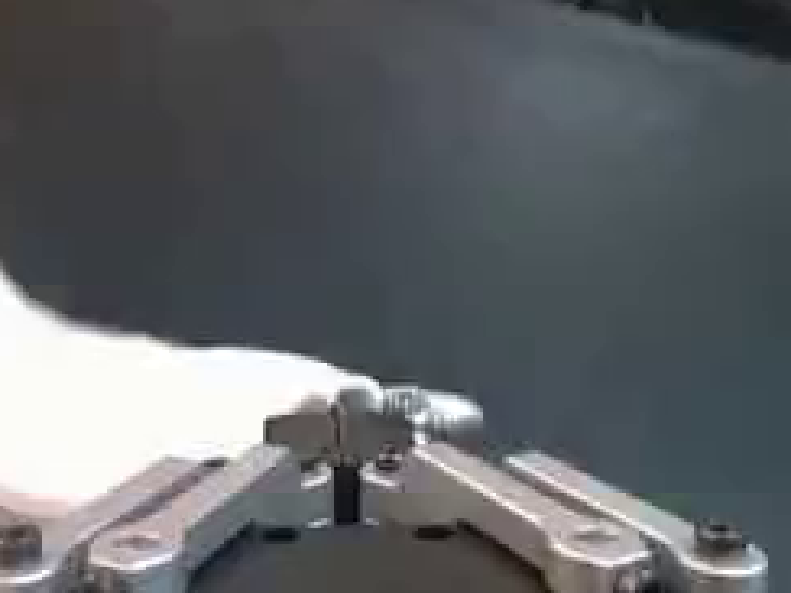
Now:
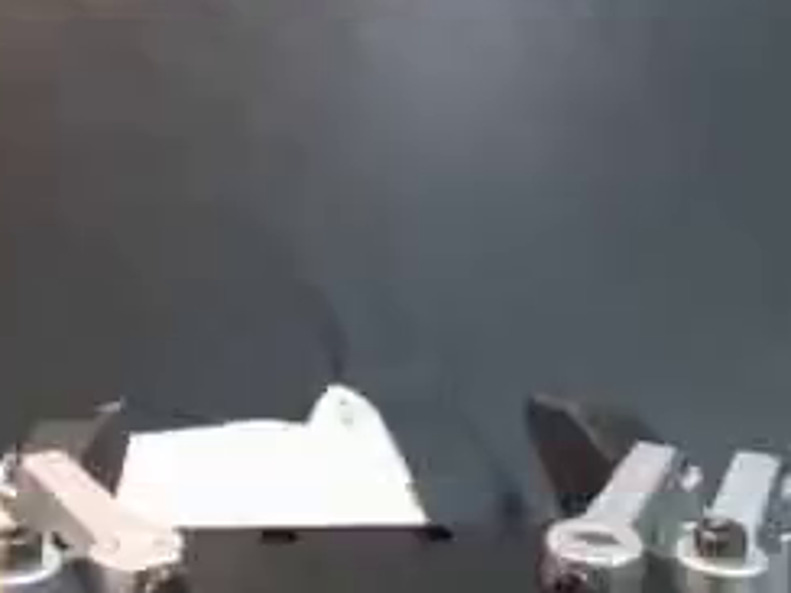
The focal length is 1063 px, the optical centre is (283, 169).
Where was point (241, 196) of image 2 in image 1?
[345, 240]
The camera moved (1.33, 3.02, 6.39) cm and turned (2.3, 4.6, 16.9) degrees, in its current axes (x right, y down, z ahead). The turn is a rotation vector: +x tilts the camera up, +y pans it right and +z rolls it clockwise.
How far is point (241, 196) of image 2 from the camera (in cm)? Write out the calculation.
Same point in image 1: (345, 240)
Lens distortion: small
Corrected for the turn = (345, 240) rotated by (-2.3, -4.6, -16.9) degrees = (285, 274)
Shift in y = 274 - 196 = 78 px
Pixels from centre = 274 - 169 = 105 px
Depth = (focal length · move down - pixels from centre · move ahead) / shift = (1063 · 3.02 - 105 · 6.39) / 78 = (3210.26 - 670.95) / 78 = 2539.31 / 78 = 32.6 cm
